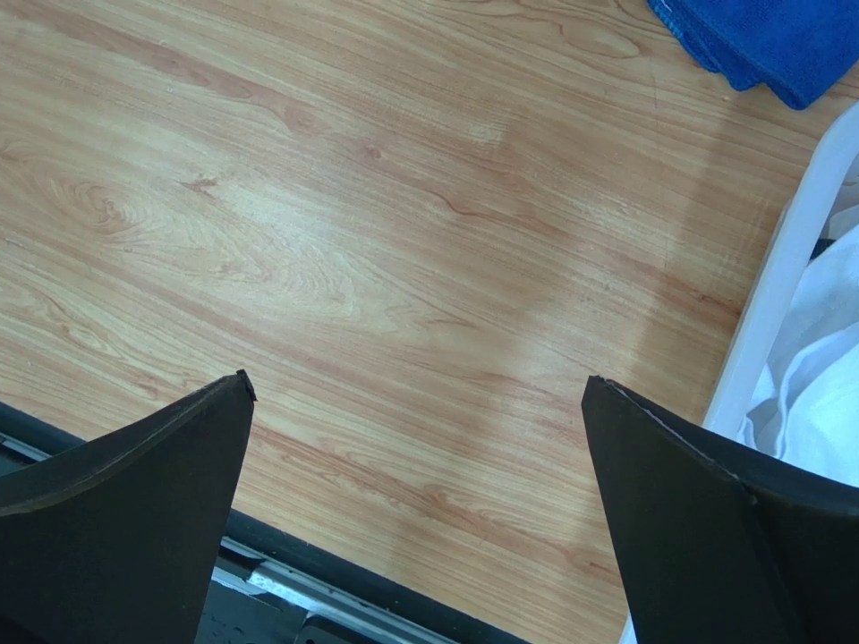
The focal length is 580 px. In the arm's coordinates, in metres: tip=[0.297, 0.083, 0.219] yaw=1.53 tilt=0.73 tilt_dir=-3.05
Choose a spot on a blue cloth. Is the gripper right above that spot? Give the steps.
Blue cloth: pixel (785, 43)
Spot straight below the gripper: (460, 293)
Error right in the picture ~ 0.157 m
Error up in the picture ~ 0.127 m
Picture right, in the arm's axes = (cos(yaw), sin(yaw)) = (cos(1.53), sin(1.53)) = (0.041, 0.999)
Picture up, in the arm's axes = (-sin(yaw), cos(yaw)) = (-0.999, 0.041)
Move = error right * picture right + error up * picture up = 0.157 * (0.041, 0.999) + 0.127 * (-0.999, 0.041) = (-0.120, 0.162) m
Goal = tip + move = (0.297, 0.083) + (-0.120, 0.162) = (0.177, 0.245) m
Length of the move = sqrt((-0.120)**2 + 0.162**2) = 0.202 m
Lined up (within 0.02 m)? 0.202 >= 0.02, so no
